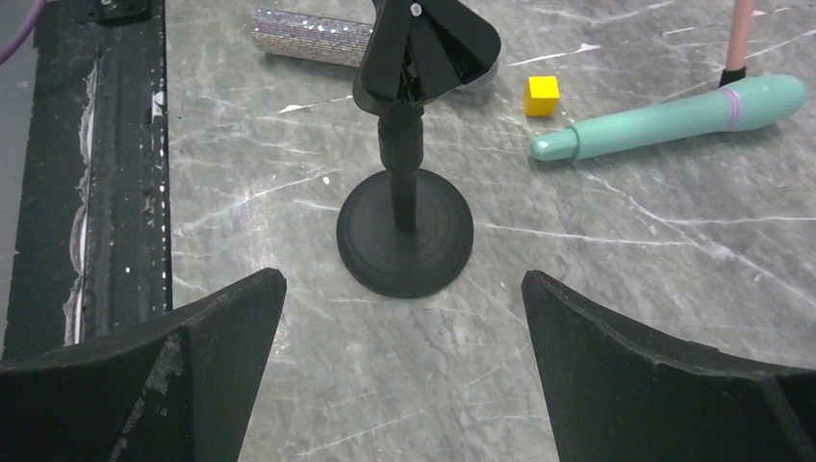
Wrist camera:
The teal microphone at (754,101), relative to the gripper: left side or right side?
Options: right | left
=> right
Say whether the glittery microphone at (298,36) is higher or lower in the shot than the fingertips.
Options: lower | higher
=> higher
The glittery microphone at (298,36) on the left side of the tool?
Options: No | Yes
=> Yes
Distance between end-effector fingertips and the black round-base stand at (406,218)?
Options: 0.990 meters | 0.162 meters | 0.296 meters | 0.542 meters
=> 0.162 meters
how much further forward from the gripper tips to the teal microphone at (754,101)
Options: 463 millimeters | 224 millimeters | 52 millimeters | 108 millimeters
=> 224 millimeters
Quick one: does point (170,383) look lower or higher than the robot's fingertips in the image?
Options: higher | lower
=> lower
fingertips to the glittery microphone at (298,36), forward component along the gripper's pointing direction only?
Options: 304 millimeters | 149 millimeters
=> 304 millimeters
